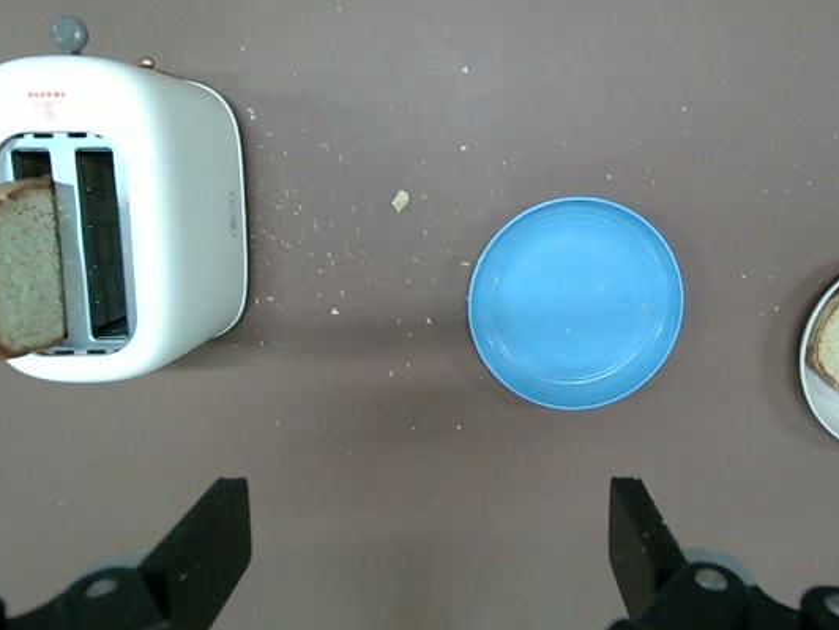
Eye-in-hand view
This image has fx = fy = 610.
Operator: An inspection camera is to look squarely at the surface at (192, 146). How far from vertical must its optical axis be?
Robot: Approx. 88°.
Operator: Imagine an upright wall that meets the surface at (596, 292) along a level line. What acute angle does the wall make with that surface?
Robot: Approx. 89°.
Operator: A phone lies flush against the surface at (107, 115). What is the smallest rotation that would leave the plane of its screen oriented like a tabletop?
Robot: Approx. 4°.
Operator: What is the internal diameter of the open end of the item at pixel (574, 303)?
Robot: Approx. 0.19 m.
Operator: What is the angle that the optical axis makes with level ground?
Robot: Approx. 77°.
